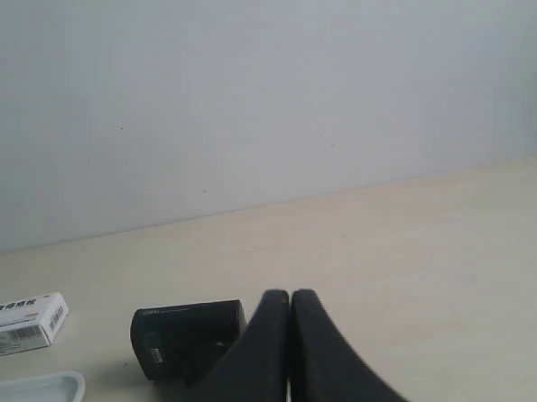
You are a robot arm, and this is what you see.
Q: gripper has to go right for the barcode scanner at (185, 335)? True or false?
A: false
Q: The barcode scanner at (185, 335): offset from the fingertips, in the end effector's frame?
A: 3.3 inches to the left, 6.5 inches down and 8.3 inches forward
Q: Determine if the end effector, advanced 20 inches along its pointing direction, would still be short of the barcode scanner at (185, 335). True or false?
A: false
